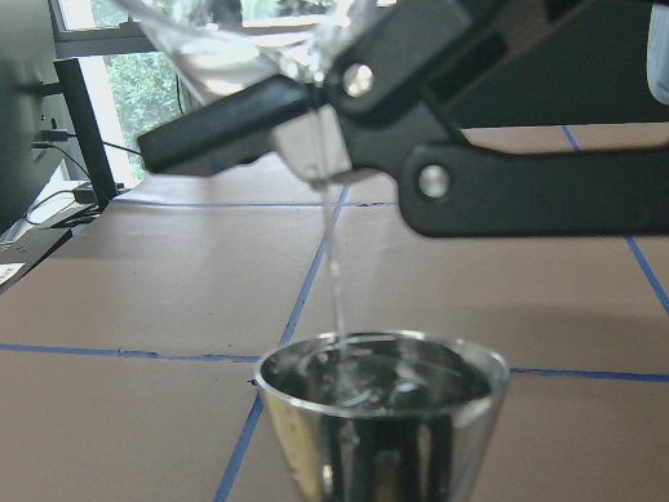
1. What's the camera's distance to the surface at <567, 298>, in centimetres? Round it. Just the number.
67
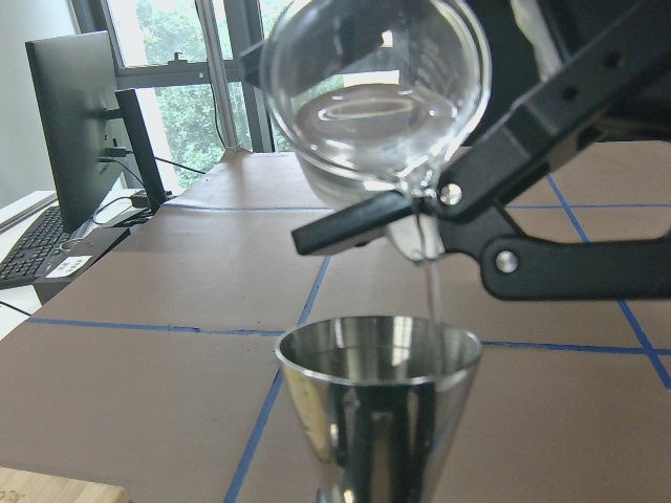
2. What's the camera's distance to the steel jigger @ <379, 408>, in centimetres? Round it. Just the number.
17
